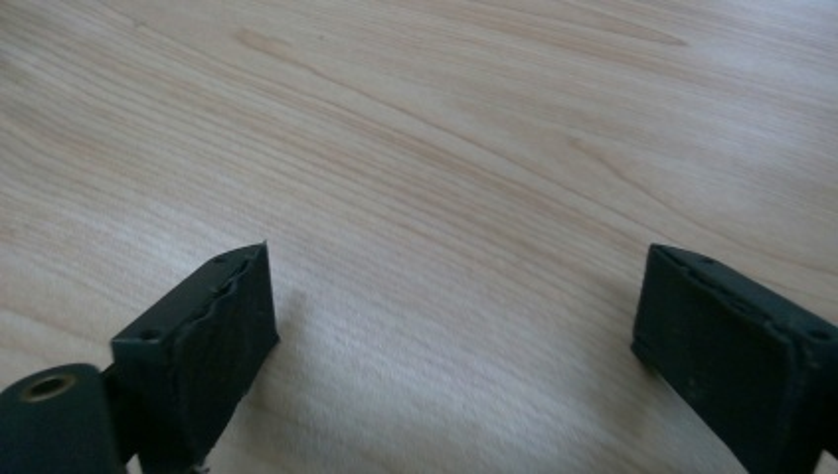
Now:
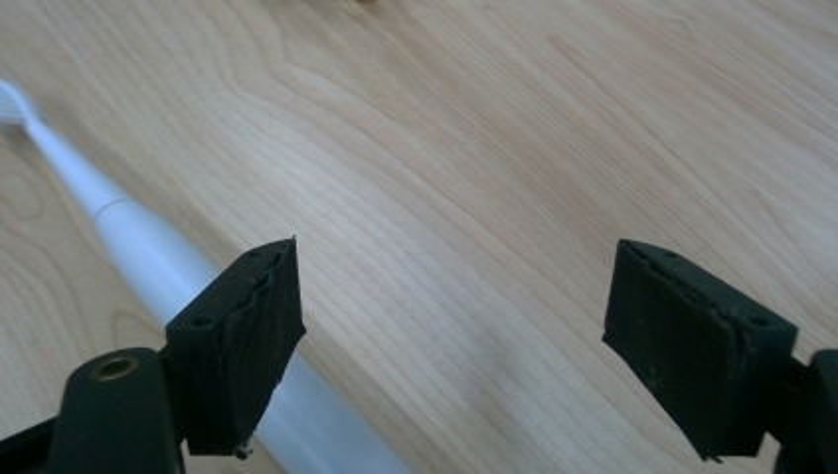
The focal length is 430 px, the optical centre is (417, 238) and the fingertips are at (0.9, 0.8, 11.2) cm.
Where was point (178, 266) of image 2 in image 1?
out of view
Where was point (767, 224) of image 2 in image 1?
[606, 180]
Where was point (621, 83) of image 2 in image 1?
[347, 61]
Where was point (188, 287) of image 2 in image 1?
out of view
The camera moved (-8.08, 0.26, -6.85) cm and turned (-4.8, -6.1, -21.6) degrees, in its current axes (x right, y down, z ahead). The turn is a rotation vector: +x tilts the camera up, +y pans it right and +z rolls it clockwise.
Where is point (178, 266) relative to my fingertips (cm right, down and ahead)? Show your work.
Match in image 1: out of view, so can't triangulate
Depth by eye: about 14.3 cm
Right of the camera = (x - centre x) * depth / focal length = (178 - 417) * 14.3 / 430 = -7.9 cm
Down from the camera = (y - centre y) * depth / focal length = (266 - 238) * 14.3 / 430 = 0.9 cm
From the fingertips = (right, down, depth) - fingertips = (-7.9, 0.9, 14.3) - (0.9, 0.8, 11.2) = (-8.8, 0.1, 3.1) cm
Between the fingers? no
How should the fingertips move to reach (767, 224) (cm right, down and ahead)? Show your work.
Match in image 1: (606, 180)
Lens distortion: small
With the camera's turn undone = (606, 180) rotated by (4.8, 6.1, 21.6) degrees = (680, 227)
Parallax in x = 680 - 767 = -87 px
Pixels from centre = 680 - 417 = 263 px
Depth = (focal length * move right - pixels from centre * move ahead) / parallax = (430 * (-8.08) - 263 * (-6.85)) / (-87) = (-3474.4 - (-1801.55)) / (-87) = -1672.85 / (-87) = 19.2 cm
Right of the camera: about 15.8 cm
Down from the camera: about -0.6 cm
From the fingertips = (right, down, depth) - fingertips = (15.8, -0.6, 19.2) - (0.9, 0.8, 11.2) = (14.9, -1.4, 8.0) cm
Between the fingers? no
